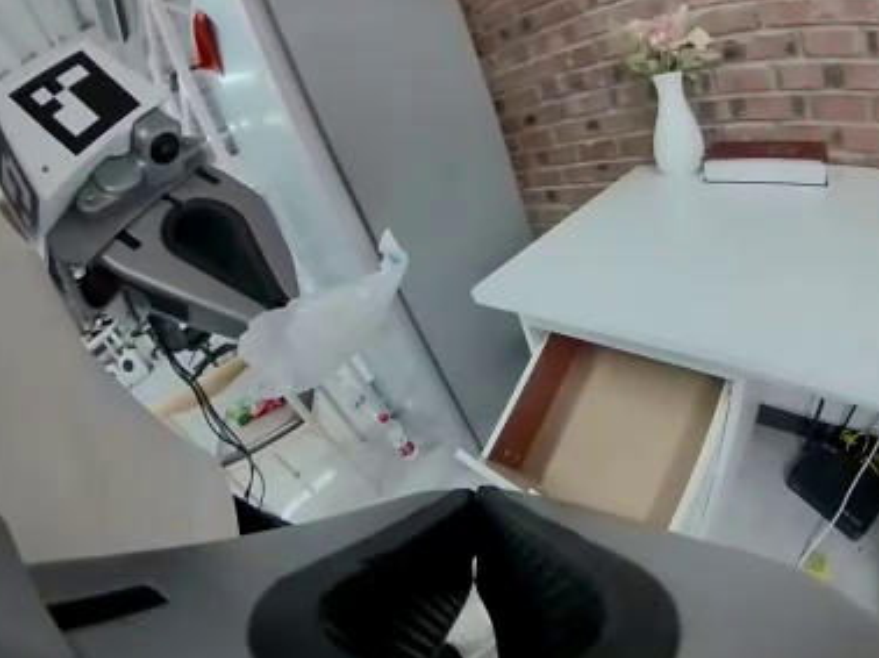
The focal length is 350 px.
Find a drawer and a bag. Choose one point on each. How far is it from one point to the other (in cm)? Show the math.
Drawer: at (619, 428), depth ≈ 54.9 cm
Bag: at (322, 324), depth ≈ 16.7 cm
Offset across the image ≈ 38.9 cm
Depth offset = 54.9 - 16.7 = 38.2 cm
Distance = sqrt(offset across the image^2 + depth offset^2) = sqrt(38.9^2 + 38.2^2) = 54.5 cm
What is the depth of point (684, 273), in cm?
41.3
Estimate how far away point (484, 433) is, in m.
1.229
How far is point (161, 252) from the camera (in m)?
0.152
